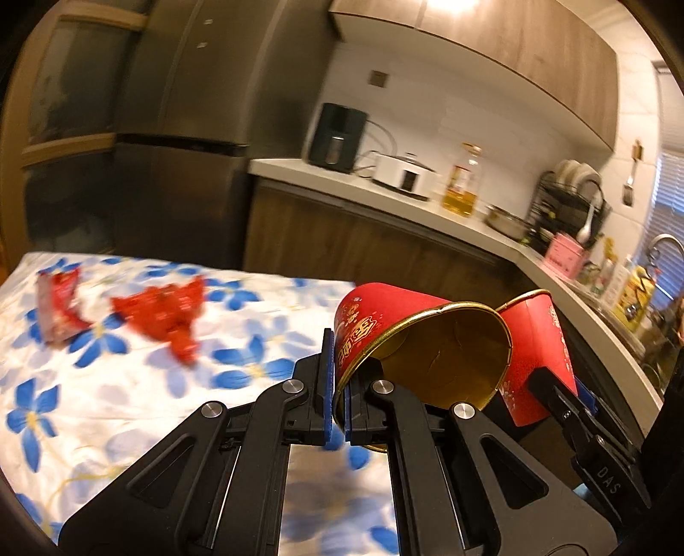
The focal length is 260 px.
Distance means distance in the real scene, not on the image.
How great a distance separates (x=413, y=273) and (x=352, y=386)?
0.846 m

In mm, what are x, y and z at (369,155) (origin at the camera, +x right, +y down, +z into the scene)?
(149, -569, 1180)

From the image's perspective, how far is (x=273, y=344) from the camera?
0.325 m

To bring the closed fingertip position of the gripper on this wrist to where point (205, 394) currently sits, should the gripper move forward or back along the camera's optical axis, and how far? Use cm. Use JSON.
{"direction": "forward", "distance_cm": 9.1}

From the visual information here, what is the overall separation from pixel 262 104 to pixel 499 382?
0.903 metres

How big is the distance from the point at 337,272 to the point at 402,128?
0.843m

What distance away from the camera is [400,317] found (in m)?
0.084

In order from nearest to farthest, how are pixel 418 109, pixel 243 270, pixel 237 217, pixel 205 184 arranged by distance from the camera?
1. pixel 205 184
2. pixel 237 217
3. pixel 243 270
4. pixel 418 109

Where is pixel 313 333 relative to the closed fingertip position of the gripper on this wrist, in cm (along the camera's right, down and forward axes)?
(-3.9, 5.9, 25.8)

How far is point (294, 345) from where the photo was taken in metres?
0.342

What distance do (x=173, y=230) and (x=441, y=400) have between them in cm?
100.3

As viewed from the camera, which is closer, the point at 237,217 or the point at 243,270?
the point at 237,217

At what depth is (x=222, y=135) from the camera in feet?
2.162

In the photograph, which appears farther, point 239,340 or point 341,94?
point 341,94

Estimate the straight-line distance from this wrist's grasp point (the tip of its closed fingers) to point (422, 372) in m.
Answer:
0.050

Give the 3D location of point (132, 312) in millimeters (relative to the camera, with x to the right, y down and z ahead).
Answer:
(-257, 50, 246)

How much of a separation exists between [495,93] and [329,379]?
159.3 cm

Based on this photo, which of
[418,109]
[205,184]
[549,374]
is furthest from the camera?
[418,109]

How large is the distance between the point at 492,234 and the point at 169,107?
128.7 centimetres

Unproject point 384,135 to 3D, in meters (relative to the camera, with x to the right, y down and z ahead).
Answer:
(0.232, -0.696, 1.186)

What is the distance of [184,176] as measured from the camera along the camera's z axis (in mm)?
729

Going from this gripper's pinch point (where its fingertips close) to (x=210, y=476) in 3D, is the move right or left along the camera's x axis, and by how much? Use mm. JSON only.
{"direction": "left", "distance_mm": 31}

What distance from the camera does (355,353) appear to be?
8.2 centimetres

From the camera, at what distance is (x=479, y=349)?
10.4 cm

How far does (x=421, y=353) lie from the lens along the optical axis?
13.6cm

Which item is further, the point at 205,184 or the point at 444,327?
the point at 205,184

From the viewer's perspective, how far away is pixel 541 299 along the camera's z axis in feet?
0.458
